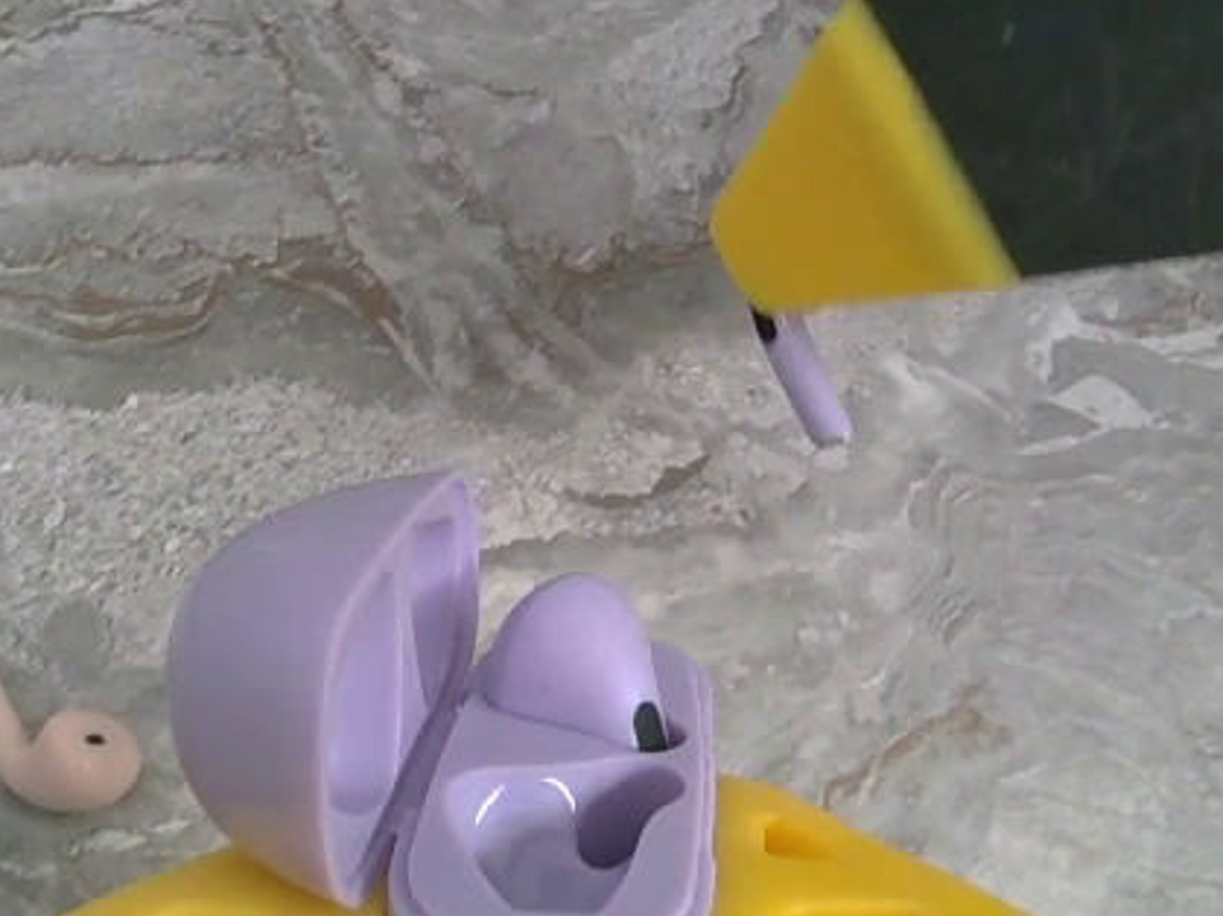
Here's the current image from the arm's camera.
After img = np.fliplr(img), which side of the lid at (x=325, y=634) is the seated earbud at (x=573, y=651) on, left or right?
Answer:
Left
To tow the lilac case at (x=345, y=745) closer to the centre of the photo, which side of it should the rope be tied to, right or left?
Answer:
Right
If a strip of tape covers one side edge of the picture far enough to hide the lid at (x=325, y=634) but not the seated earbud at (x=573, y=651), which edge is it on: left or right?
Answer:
Left
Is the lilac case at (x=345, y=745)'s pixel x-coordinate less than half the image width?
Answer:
Yes
